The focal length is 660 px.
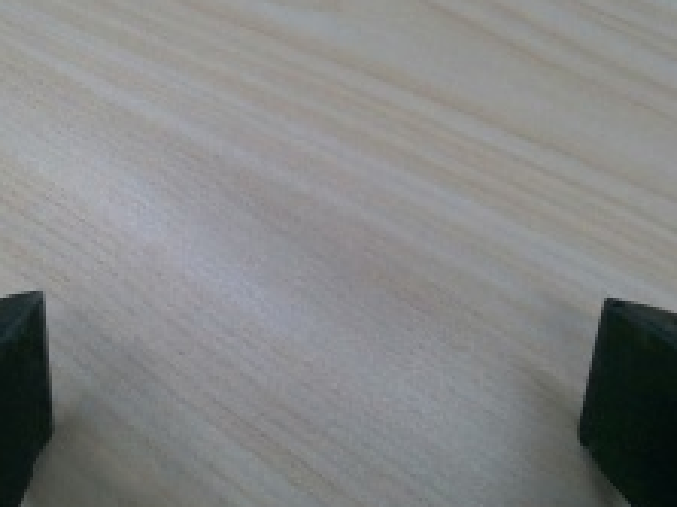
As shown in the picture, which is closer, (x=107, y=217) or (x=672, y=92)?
(x=107, y=217)

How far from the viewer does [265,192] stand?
0.124 m

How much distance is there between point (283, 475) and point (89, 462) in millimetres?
29

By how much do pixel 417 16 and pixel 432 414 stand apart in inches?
3.60

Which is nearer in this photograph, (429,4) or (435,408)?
(435,408)

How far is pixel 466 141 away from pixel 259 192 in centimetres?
4.3

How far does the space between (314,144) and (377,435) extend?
58mm

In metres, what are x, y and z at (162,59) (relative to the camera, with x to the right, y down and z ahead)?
(-0.038, -0.042, 0.139)

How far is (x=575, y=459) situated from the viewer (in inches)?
4.13

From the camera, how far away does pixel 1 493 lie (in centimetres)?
6.8

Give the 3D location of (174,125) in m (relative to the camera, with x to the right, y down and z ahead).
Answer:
(-0.033, -0.025, 0.130)

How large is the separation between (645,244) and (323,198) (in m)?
0.059

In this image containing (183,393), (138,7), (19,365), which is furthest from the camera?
(138,7)

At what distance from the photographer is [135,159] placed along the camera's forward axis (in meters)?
0.125

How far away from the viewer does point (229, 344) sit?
4.23 inches

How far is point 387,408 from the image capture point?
0.105 m

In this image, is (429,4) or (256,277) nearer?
(256,277)

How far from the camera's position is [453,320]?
0.377ft

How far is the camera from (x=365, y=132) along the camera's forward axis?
0.134 m

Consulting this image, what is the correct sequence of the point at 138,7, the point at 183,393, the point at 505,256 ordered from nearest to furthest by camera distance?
the point at 183,393
the point at 505,256
the point at 138,7

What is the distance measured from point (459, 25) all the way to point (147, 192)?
0.080 metres

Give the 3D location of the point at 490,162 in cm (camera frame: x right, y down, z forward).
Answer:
(2.9, -1.7, 13.3)

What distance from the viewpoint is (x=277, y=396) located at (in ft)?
0.341
